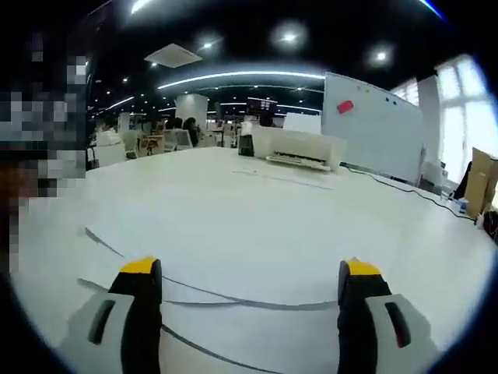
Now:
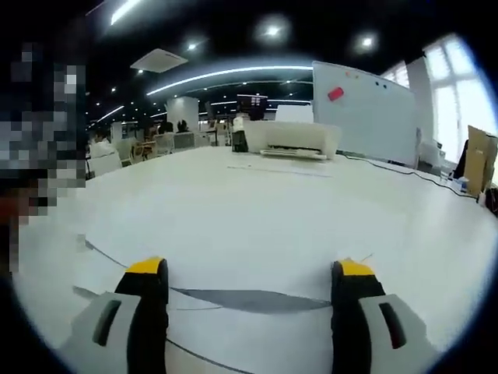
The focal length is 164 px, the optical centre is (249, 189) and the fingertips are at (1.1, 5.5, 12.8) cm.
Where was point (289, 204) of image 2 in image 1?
[291, 214]
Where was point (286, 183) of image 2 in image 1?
[289, 192]
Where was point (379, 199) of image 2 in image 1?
[377, 216]
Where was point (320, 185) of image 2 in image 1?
[322, 197]
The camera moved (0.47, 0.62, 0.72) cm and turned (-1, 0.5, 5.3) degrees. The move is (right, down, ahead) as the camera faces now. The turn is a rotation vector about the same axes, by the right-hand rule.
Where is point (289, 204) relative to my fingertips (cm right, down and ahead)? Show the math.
Match in image 1: (291, 214)
Lens distortion: small
Without the rotation = (291, 214) rotated by (1, -0.5, -5.3) degrees = (291, 207)
Shift in y = 207 − 204 = 3 px, too small to triangulate
Estimated depth ≈ 22.6 cm
Right of the camera ≈ 5.7 cm
Down from the camera ≈ 2.1 cm
Offset = (right, down, depth) − fingertips = (5.7, 2.1, 22.6) − (1.1, 5.5, 12.8) = (4.6, -3.4, 9.8) cm
Between the fingers? no
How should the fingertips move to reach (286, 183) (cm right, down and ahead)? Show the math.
Match in image 1: (289, 192)
Lens distortion: small
Without the rotation = (289, 192) rotated by (1, -0.5, -5.3) degrees = (287, 186)
Shift in y = 186 − 183 = 3 px, too small to triangulate
Estimated depth ≈ 31.7 cm
Right of the camera ≈ 7.3 cm
Down from the camera ≈ -1.2 cm
Offset = (right, down, depth) − fingertips = (7.3, -1.2, 31.7) − (1.1, 5.5, 12.8) = (6.2, -6.7, 18.9) cm
Between the fingers? no
